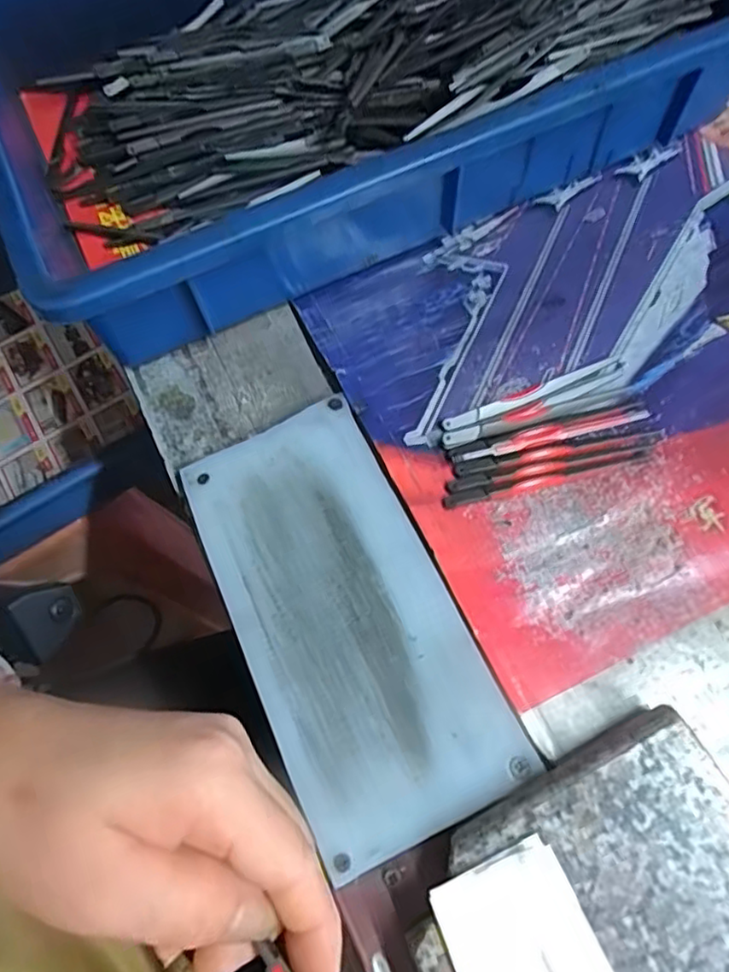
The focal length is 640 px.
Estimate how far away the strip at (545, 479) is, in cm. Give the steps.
Edge pixels: (442, 501), (649, 448)
Actual size across the view ≈ 10.4 cm
Size in pixels = √((649 − 442)² + (501 − 448)²) = 214 px
Distance from the camera = focal length × actual size / size in pixels = 640 × 10.4 / 214 = 31.1 cm
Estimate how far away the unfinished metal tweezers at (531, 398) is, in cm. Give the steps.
Edge pixels: (443, 430), (619, 363)
Actual size across the view ≈ 9.7 cm
Size in pixels = √((619 − 443)² + (430 − 363)²) = 188 px
Distance from the camera = focal length × actual size / size in pixels = 640 × 9.7 / 188 = 33.0 cm
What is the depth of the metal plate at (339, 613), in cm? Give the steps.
Edge pixels: (226, 448), (438, 834)
Actual size across the view ≈ 20.0 cm
Size in pixels = √((438 − 226)² + (834 − 448)²) = 440 px
Distance from the camera = focal length × actual size / size in pixels = 640 × 20.0 / 440 = 29.1 cm
